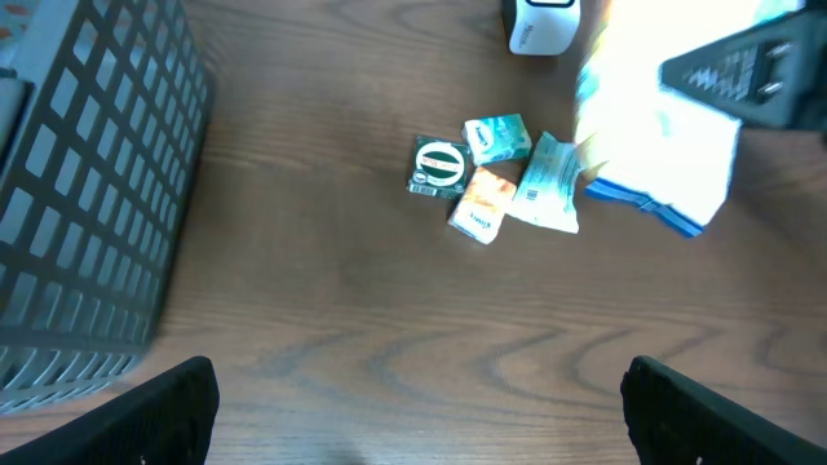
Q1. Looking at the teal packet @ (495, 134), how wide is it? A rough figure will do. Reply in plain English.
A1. The width across the teal packet @ (495, 134) works out to 7 centimetres.

